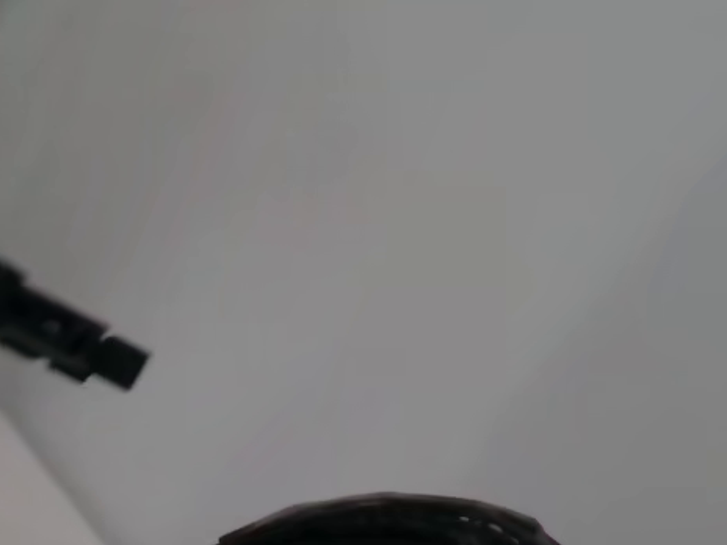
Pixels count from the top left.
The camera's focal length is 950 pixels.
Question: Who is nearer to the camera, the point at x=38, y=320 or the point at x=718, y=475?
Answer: Looking at the point at x=38, y=320 and the point at x=718, y=475, what sits nearer the lens is the point at x=38, y=320.

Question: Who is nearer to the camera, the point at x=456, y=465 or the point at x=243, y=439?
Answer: Looking at the point at x=456, y=465 and the point at x=243, y=439, what sits nearer the lens is the point at x=456, y=465.

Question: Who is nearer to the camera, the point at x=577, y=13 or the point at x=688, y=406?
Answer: Looking at the point at x=577, y=13 and the point at x=688, y=406, what sits nearer the lens is the point at x=688, y=406.

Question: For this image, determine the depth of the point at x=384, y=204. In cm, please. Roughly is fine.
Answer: The point at x=384, y=204 lies at roughly 60cm from the camera.

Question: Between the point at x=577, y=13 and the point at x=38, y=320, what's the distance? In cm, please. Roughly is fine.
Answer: The actual distance between the point at x=577, y=13 and the point at x=38, y=320 is close to 36cm.

